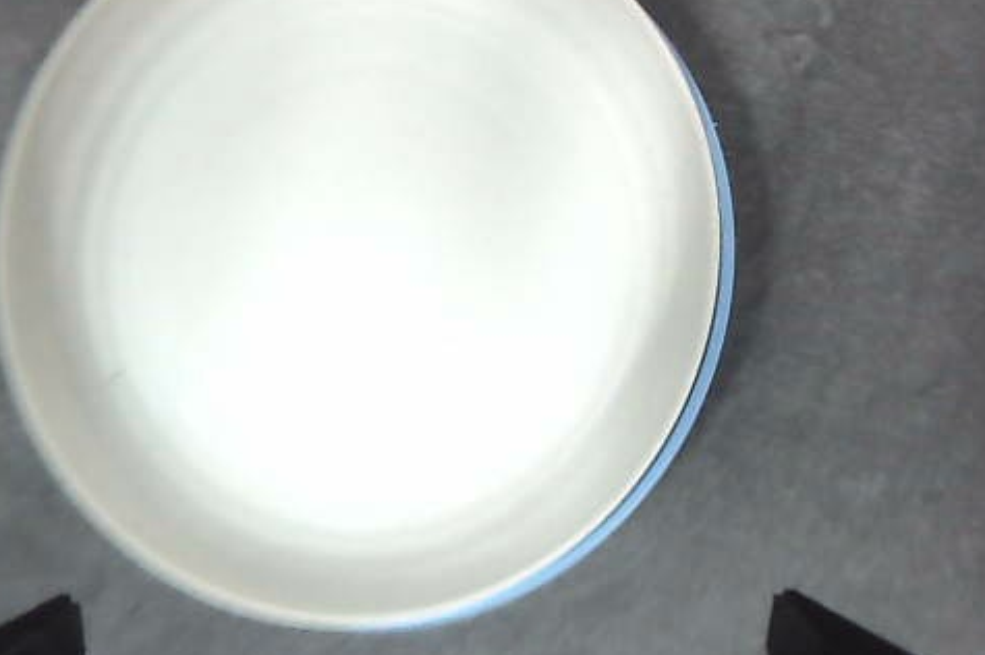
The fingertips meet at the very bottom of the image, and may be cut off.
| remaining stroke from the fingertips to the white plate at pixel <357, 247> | 175 mm |
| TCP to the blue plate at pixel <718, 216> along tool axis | 135 mm |
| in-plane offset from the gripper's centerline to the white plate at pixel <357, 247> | left: 21 mm and up: 13 mm |
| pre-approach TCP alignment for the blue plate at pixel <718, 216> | right: 74 mm and up: 29 mm |
